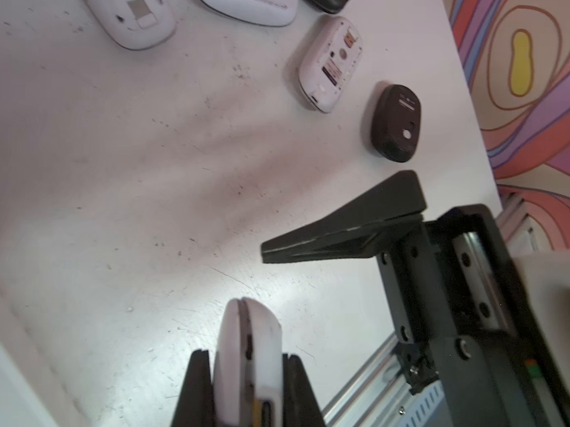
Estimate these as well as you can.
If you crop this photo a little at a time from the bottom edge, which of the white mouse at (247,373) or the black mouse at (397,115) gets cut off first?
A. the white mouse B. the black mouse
A
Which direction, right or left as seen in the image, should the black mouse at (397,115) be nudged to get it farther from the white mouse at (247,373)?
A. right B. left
A
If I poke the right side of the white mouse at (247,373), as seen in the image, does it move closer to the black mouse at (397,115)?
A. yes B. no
B
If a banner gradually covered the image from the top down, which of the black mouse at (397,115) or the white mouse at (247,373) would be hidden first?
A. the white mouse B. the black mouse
B
